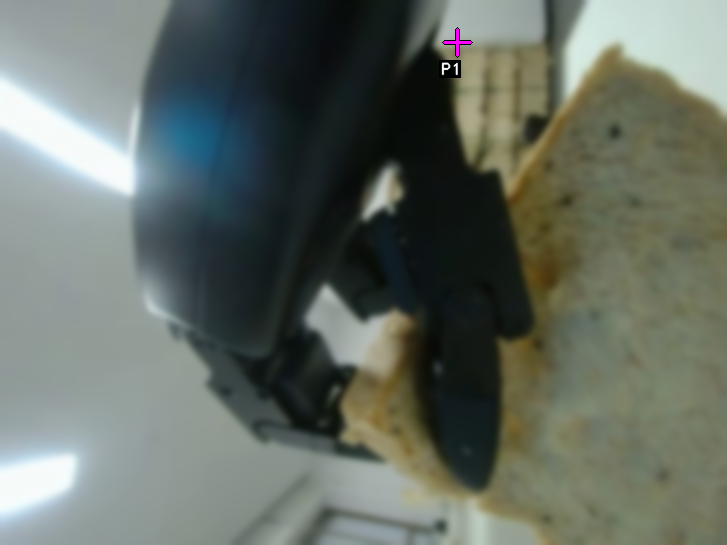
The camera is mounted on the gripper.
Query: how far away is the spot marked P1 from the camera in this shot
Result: 3.71 m
